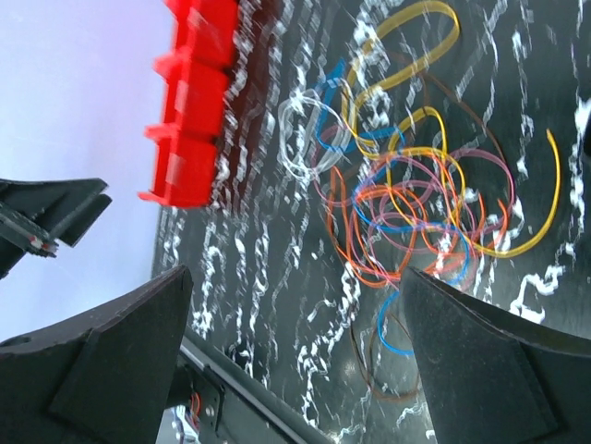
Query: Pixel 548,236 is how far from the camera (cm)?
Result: approx. 26.8 centimeters
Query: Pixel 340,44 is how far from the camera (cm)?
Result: approx. 43.3 centimeters
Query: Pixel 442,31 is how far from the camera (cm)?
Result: approx. 33.9 centimeters
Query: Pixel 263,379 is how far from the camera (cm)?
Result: approx. 49.6 centimeters
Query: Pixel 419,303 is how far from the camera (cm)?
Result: approx. 12.6 centimeters
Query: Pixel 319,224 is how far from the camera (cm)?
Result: approx. 43.8 centimeters
